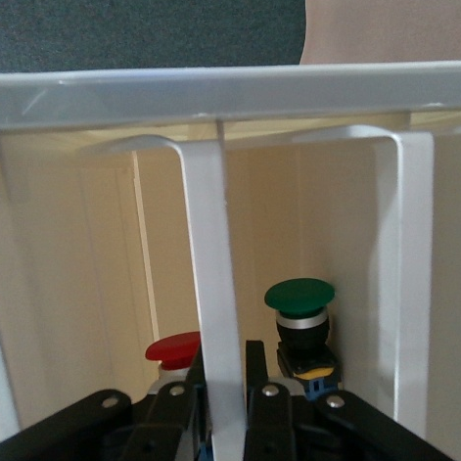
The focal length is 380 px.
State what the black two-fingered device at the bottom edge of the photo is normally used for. Gripping and picking up objects
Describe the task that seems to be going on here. A gripper seems to be reaching into, or placing items in, a divided white container holding push buttons.
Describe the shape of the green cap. It is round and wide like a mushroom top, with a gently domed surface.
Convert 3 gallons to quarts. 12 quarts
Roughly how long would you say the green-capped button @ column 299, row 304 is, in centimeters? 3.7
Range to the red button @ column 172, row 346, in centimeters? 18.9
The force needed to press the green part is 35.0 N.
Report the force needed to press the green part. 35.0 N
